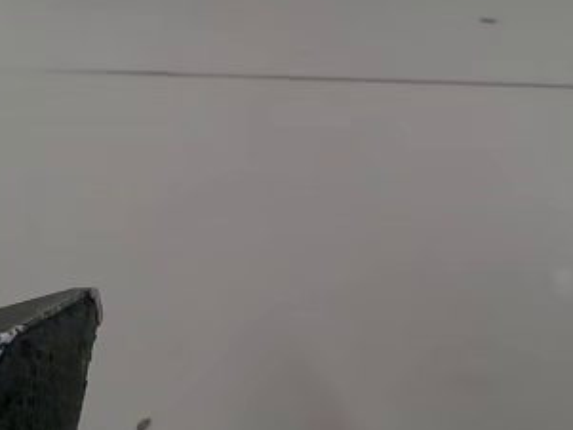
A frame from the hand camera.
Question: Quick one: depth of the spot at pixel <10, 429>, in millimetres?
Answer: 70

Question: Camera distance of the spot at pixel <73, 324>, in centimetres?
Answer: 9.3

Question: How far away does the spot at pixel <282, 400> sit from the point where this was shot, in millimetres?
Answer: 140

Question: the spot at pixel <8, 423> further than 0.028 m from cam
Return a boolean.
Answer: True

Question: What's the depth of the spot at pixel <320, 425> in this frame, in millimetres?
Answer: 138

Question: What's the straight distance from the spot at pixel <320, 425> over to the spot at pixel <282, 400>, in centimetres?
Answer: 0.8

